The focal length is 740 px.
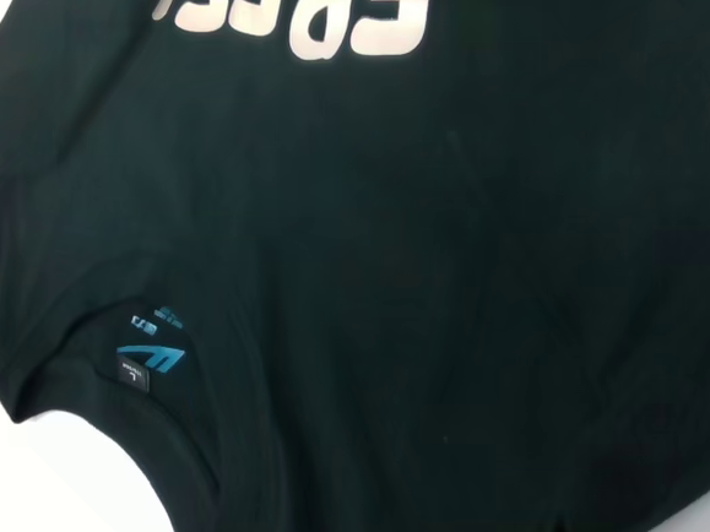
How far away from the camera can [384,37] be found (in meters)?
0.287

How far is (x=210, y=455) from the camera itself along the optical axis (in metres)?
0.289

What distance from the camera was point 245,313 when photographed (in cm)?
29.6

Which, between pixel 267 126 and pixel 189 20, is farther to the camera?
pixel 189 20

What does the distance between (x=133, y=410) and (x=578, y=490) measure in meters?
0.193

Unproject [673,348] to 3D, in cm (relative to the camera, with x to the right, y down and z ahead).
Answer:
(8.6, 2.2, 20.3)

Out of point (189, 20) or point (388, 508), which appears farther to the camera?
point (189, 20)

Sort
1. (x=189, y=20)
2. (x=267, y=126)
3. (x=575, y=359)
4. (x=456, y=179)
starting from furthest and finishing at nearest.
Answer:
1. (x=189, y=20)
2. (x=267, y=126)
3. (x=456, y=179)
4. (x=575, y=359)

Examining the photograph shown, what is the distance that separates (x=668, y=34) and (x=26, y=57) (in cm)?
37.1

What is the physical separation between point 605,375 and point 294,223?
5.24 inches

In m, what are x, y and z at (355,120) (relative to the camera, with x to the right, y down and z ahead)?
(0.000, -0.056, 0.287)

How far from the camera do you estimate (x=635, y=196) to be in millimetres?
217

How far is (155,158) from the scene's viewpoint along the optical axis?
0.358 m

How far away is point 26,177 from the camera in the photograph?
424 millimetres

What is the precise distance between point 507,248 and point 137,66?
23.9 centimetres

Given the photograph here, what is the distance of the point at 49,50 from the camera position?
1.425 ft

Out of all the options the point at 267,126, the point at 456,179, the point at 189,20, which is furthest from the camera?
the point at 189,20

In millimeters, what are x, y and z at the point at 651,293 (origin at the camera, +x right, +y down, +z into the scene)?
(82, 8, 209)

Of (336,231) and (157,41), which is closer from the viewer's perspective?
(336,231)

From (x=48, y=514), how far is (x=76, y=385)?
6.1 cm

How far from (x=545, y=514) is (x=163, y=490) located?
160 mm

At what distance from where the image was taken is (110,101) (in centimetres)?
39.2

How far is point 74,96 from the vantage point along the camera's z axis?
1.351 feet
